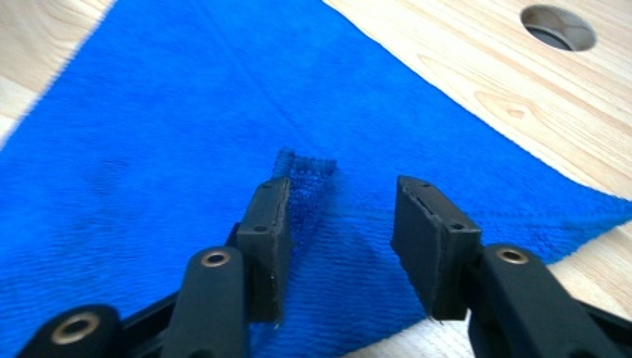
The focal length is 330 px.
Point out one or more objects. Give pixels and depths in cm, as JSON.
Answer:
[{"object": "cloth", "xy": [172, 127], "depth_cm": 14.5}]

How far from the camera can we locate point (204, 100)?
154mm

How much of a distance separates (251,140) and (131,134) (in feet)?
0.169

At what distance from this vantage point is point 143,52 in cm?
16.7

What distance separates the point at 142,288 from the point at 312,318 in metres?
0.049

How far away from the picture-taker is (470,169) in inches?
5.76

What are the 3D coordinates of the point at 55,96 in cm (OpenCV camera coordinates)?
(-11.9, -3.8, 14.7)

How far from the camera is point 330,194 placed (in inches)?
4.82

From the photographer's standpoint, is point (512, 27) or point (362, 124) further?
point (512, 27)

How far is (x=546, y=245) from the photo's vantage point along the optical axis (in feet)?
0.394

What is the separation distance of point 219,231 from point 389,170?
0.073 meters

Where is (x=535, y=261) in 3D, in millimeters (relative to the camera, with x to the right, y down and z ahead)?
(42, 16, 62)

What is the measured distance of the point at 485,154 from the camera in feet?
0.495

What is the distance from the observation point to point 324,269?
10.1 centimetres

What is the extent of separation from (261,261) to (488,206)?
0.104 m

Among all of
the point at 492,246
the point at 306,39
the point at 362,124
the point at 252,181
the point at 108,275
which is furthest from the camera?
the point at 306,39

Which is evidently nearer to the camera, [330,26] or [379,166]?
[379,166]

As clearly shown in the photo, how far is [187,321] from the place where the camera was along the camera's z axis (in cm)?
5.0
